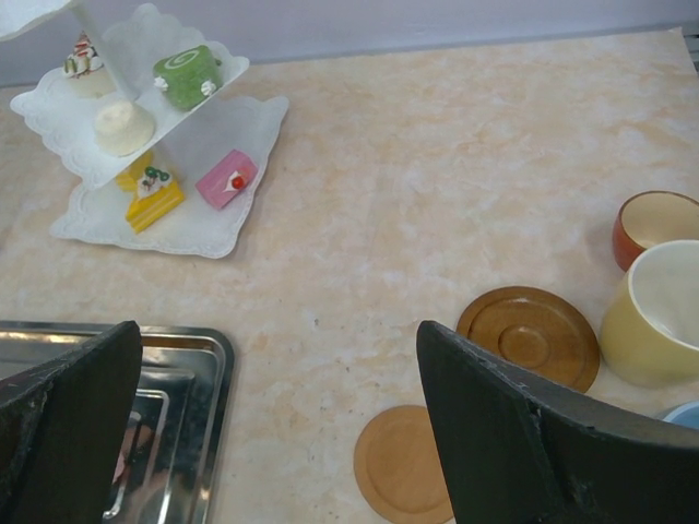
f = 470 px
Query: Would tapping the cream pastry near (122, 126) from the left move it closer to the middle of the image?
A: yes
B: no
Result: A: yes
Query: Of the green swirl pastry near (186, 74) and the yellow mug, how many sit further left in the photo than the yellow mug: none or one?
A: one
B: none
Result: A: one
Query: If a portrait-mode effect kept the foreground crisp and blurred the background, which of the yellow pastry near (153, 197) or the yellow mug would end up blurrier?
A: the yellow pastry
B: the yellow mug
Result: A: the yellow pastry
Query: Suppose the camera faces due south. Is the yellow mug on the east or west side of the cream pastry near (122, 126)?
A: east
B: west
Result: B: west
Query: If a tag for the gripper must sit beside it facing the yellow pastry near (153, 197), should it go on the gripper's left or right side?
A: left
B: right
Result: A: left
Query: Would a small leftward shift of the gripper, as seen by the wrist camera, take it away from or toward the yellow pastry near (153, 197)?
A: away from
B: toward
Result: B: toward
